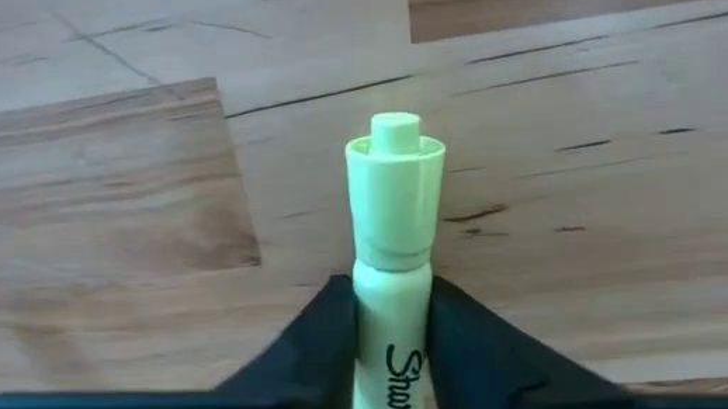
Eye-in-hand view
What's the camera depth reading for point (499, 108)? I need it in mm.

About 74 mm

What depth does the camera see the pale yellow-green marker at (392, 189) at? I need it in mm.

About 72 mm

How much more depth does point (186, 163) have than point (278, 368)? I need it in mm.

About 23 mm

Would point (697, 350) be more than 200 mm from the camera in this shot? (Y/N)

N

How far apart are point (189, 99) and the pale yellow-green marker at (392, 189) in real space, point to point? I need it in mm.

About 39 mm

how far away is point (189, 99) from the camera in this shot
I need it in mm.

About 78 mm

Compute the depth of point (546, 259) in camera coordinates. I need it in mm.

About 84 mm

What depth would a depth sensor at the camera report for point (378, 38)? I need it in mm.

About 71 mm

